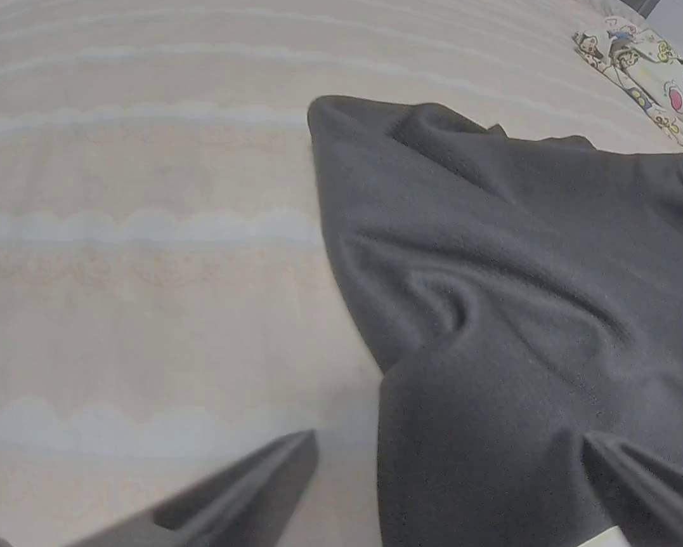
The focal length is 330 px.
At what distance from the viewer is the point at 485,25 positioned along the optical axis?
1.076 feet

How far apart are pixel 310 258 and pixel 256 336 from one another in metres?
0.036

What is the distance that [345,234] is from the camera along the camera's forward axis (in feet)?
0.426

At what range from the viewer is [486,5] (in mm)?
392

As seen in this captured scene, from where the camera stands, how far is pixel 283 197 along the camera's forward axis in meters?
0.145

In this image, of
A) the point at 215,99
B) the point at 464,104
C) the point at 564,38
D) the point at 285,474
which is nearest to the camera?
the point at 285,474

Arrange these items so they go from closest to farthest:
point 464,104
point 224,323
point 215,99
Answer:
point 224,323
point 215,99
point 464,104

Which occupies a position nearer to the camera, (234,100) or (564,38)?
(234,100)

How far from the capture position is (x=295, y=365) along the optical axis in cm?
10.8

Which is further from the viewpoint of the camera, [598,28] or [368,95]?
[598,28]

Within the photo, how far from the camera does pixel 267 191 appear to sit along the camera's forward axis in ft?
0.477

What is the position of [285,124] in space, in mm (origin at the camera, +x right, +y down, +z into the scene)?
(-32, -78, 171)

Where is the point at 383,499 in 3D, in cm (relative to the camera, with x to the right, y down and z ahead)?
(0.9, 6.9, 8.8)

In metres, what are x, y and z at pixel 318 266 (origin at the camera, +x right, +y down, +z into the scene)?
(-0.009, -0.003, 0.129)

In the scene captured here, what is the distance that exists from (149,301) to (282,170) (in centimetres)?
7.9

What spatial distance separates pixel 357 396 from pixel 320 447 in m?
0.020

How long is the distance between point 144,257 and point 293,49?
0.180m

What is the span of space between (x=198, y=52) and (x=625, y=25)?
0.653m

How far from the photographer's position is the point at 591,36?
34.3 centimetres

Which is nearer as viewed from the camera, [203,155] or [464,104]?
[203,155]

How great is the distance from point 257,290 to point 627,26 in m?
0.697

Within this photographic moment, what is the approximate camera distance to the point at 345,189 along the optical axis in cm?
13.7

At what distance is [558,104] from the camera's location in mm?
244
